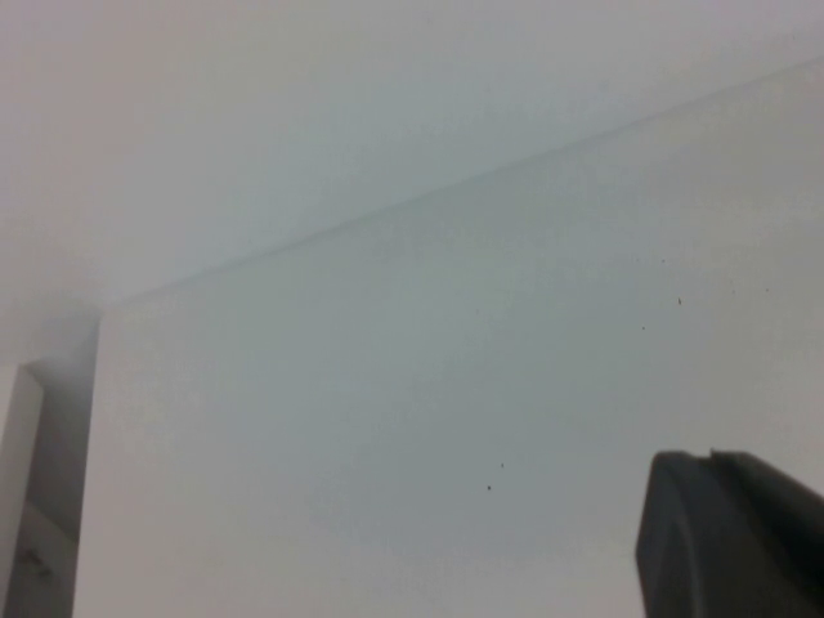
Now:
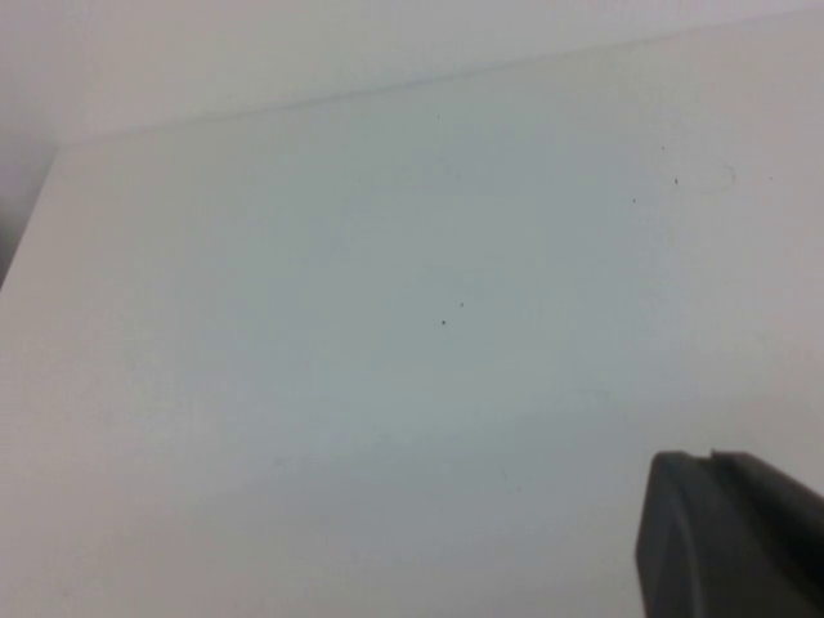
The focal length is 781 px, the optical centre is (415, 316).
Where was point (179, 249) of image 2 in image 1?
[236, 429]
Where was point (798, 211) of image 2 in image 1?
[801, 336]
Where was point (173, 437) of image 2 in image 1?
out of view
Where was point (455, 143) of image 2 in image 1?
[468, 276]
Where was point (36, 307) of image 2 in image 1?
[119, 510]
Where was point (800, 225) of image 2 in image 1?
[805, 353]
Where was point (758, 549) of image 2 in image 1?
on the gripper
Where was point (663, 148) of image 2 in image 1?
[665, 267]
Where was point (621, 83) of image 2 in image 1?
[612, 188]
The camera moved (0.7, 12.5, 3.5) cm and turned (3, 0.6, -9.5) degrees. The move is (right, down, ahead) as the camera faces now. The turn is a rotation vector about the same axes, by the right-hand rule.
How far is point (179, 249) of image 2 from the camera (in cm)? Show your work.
Same point in image 1: (236, 429)
Lens distortion: small
Without the rotation = (236, 429) rotated by (-3, -0.6, 9.5) degrees = (206, 439)
Disparity in y = 439 - 249 = 190 px
Pixels from centre = 439 - 316 = 123 px
Depth = (focal length × move down - pixels from centre × move ahead) / disparity = (781 × 12.5 - 123 × 3.5) / 190 = (9762.5 - 430.5) / 190 = 9332 / 190 = 49.1 cm
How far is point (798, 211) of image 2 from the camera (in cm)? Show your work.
Same point in image 1: (801, 336)
Lens distortion: small
Without the rotation = (801, 336) rotated by (-3, -0.6, 9.5) degrees = (781, 439)
Disparity in y = 439 - 211 = 228 px
Pixels from centre = 439 - 316 = 123 px
Depth = (focal length × move down - pixels from centre × move ahead) / disparity = (781 × 12.5 - 123 × 3.5) / 228 = (9762.5 - 430.5) / 228 = 9332 / 228 = 40.9 cm
